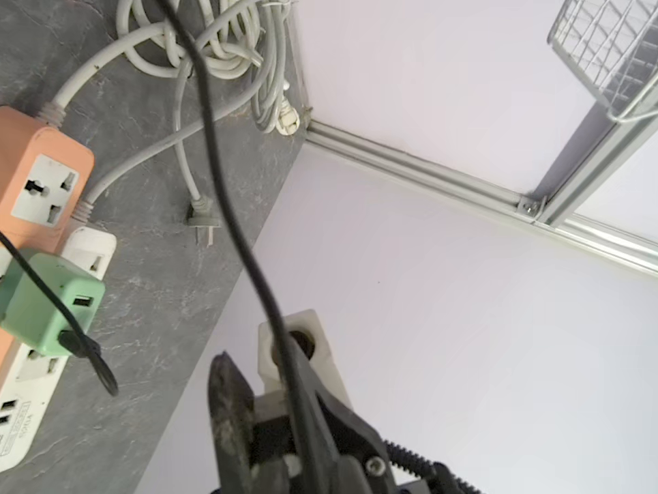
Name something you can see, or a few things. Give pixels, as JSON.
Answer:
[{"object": "black cable", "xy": [204, 105]}]

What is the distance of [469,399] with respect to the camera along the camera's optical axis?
686 mm

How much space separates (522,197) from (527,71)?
0.830 feet

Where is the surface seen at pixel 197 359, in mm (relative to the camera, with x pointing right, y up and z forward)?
(-186, -147, 643)

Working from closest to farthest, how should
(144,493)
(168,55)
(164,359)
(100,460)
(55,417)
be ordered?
(168,55), (55,417), (100,460), (164,359), (144,493)

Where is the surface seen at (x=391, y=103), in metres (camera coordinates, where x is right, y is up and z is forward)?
(0.087, 0.194, 0.659)

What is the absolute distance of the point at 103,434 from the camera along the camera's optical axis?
466 mm

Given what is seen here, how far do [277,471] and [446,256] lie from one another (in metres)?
0.679

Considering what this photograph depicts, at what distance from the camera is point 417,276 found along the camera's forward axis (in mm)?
731

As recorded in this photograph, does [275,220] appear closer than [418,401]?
No

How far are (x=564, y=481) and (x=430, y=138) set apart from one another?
0.480m

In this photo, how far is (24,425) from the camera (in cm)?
29.6

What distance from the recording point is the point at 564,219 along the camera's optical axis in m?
0.683

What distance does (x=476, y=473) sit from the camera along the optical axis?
0.662 metres

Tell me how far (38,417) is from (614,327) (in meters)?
0.733

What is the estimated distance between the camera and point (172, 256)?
1.525ft

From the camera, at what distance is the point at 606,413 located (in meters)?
0.679

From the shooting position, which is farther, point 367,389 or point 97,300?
point 367,389
